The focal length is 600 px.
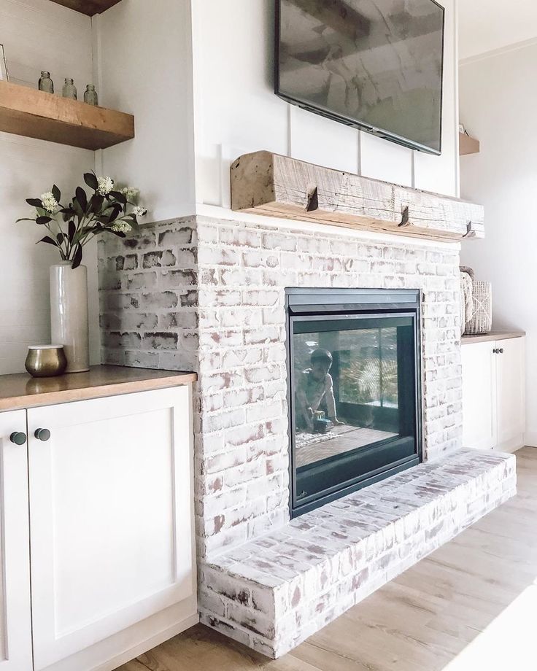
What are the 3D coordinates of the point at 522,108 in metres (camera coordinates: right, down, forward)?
(1.70, -1.52, 4.01)

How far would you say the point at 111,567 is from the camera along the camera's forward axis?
165cm

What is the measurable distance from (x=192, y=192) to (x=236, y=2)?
69 centimetres

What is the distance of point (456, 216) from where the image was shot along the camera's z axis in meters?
2.76

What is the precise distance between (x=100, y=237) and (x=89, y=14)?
83cm

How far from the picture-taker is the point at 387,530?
215 cm

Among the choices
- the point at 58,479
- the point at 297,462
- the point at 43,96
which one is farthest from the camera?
the point at 297,462

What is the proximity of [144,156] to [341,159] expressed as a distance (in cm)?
82

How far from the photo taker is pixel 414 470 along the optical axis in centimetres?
284

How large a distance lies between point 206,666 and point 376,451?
1286mm

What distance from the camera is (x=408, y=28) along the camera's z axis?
2.68m

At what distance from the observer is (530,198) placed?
4004mm

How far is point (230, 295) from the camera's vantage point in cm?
198

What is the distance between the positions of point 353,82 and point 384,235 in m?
0.66

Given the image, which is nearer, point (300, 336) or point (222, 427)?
point (222, 427)

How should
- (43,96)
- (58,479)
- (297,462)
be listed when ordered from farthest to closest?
(297,462) > (43,96) > (58,479)

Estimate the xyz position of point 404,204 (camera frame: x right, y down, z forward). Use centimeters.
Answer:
(55, -53, 242)

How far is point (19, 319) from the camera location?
2.03 metres

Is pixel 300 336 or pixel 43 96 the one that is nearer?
pixel 43 96

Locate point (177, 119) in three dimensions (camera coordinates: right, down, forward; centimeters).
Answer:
(-29, -69, 192)

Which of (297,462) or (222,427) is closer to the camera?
(222,427)

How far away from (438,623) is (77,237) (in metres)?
1.72

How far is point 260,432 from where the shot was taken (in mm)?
2076
